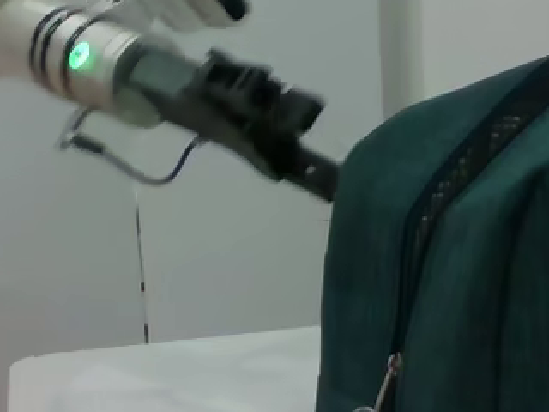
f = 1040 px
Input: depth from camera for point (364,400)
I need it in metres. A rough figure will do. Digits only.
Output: 0.4
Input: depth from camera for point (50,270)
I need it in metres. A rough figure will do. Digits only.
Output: 1.5
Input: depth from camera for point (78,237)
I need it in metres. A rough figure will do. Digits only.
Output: 1.5
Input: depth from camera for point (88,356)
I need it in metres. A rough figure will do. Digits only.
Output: 0.8
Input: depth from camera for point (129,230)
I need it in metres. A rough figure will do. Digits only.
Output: 1.5
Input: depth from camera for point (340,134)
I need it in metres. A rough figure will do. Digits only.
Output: 1.5
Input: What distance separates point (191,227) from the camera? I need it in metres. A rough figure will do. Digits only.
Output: 1.5
